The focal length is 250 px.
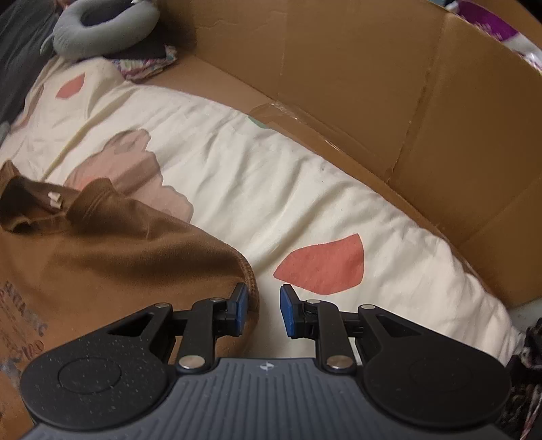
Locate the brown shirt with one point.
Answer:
(101, 270)

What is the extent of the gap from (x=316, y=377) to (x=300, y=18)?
356 millimetres

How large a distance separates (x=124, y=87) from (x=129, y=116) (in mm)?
127

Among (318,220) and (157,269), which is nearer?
(157,269)

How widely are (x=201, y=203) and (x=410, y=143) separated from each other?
0.23 m

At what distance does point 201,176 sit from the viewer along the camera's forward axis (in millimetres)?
264

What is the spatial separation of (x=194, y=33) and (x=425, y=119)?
0.52m

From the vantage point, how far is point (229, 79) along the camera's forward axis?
0.42m

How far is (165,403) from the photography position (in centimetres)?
4.0

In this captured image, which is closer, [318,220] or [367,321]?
[367,321]

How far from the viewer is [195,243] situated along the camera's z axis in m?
0.16

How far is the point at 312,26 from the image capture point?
234 mm

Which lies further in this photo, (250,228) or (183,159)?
(183,159)

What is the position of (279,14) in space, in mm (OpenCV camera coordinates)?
(13, -295, 255)

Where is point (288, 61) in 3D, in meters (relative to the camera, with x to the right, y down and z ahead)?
(0.027, -0.237, 0.302)

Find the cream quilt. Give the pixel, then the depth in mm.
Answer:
[257,202], 251 mm

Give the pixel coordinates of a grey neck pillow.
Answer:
(101, 26)

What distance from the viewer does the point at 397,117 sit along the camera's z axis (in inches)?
8.83

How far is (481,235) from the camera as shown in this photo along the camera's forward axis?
19.5cm

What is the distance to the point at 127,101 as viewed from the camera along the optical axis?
0.34 meters
